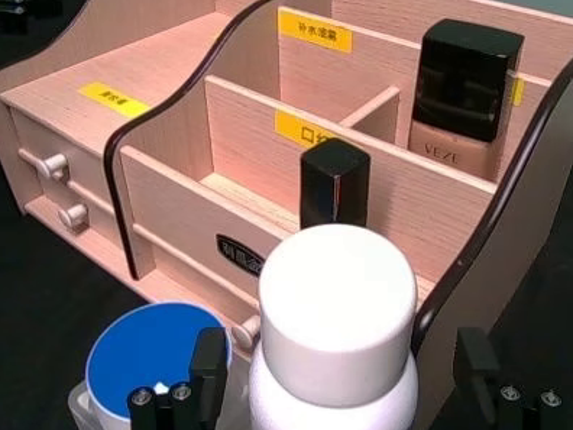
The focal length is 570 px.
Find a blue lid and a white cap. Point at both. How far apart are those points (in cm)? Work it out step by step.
Blue lid: pixel (146, 346), depth ≈ 22.1 cm
White cap: pixel (339, 294), depth ≈ 12.2 cm
Offset across the image ≈ 8.3 cm
Depth offset = 22.1 - 12.2 = 9.9 cm
Straight-line distance = √(offset across the image² + depth offset²) = √(8.3² + 9.9²) = 12.9 cm
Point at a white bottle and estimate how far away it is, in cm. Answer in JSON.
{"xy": [333, 367], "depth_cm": 11.7}
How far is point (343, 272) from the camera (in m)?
0.126
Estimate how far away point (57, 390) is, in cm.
26.0
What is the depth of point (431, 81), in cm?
24.1
